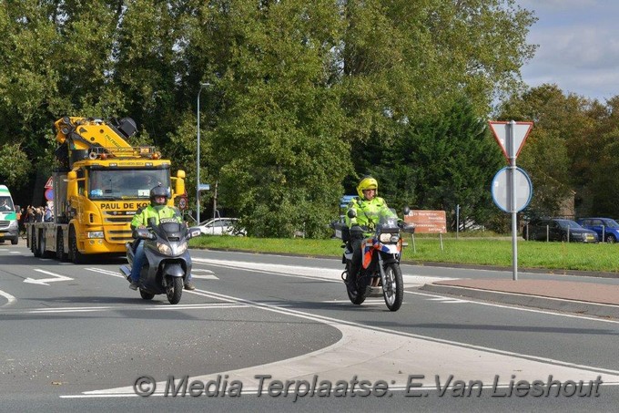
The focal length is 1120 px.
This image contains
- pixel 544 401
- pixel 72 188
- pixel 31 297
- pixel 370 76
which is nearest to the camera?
pixel 544 401

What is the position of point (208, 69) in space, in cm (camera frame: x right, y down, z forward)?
(-510, -686, 5647)

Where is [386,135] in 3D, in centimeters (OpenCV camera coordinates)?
(410, -378, 5988)

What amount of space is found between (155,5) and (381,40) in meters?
11.8

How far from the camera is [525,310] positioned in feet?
50.5

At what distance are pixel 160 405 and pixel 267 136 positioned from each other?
130ft

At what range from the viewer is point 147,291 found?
55.6 ft

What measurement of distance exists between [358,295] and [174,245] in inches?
107

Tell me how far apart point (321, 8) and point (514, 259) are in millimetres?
34936

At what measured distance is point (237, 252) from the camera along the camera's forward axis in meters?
38.9

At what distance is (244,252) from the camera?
127 feet

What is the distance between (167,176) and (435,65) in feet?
108

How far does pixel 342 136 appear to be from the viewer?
56375mm

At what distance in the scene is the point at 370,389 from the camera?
8.61 metres

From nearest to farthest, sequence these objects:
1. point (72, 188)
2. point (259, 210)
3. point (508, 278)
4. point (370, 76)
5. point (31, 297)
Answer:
point (31, 297), point (508, 278), point (72, 188), point (259, 210), point (370, 76)

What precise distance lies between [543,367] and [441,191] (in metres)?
52.0

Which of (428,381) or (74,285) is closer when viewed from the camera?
(428,381)

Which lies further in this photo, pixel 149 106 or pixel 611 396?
pixel 149 106

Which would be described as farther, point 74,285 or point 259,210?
point 259,210

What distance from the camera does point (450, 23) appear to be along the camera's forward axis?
62750 mm

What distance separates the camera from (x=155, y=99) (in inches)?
2345

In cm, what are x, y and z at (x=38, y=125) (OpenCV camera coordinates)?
(-1459, -436, 6056)

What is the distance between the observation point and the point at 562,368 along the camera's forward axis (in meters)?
9.68
